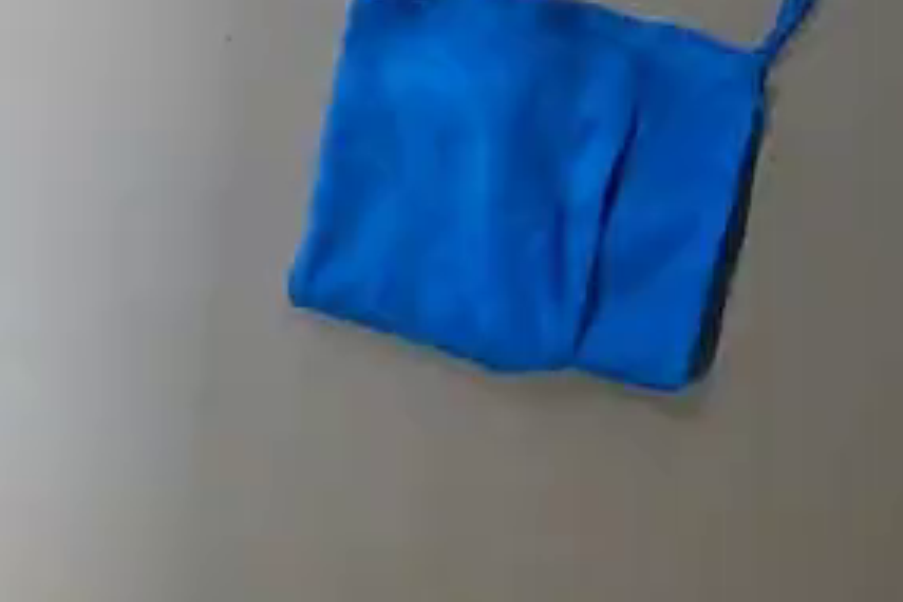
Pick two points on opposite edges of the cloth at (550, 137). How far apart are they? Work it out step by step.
Actual size ≈ 16.9 cm
Opposite edges: (335, 89), (746, 181)
Size in the image = √((746 − 335)² + (181 − 89)²) = 421 px
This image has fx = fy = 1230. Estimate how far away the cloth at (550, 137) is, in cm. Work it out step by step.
Distance from the camera = focal length × actual size / size in the image = 1230 × 16.9 / 421 = 49.4 cm
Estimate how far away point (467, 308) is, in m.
0.498
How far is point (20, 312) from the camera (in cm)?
52.3
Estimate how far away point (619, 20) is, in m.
0.493
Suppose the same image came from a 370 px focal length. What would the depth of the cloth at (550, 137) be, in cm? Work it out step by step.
Distance from the camera = focal length × actual size / size in the image = 370 × 16.9 / 421 = 14.9 cm
